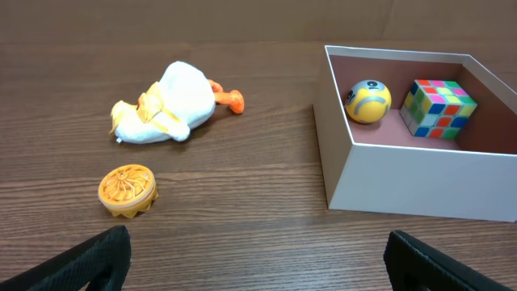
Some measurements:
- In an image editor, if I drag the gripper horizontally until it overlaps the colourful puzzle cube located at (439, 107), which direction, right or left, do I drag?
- right
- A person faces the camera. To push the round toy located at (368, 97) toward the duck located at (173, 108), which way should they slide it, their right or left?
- right
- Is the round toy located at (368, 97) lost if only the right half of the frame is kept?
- no
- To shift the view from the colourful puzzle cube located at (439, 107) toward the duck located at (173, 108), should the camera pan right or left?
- left
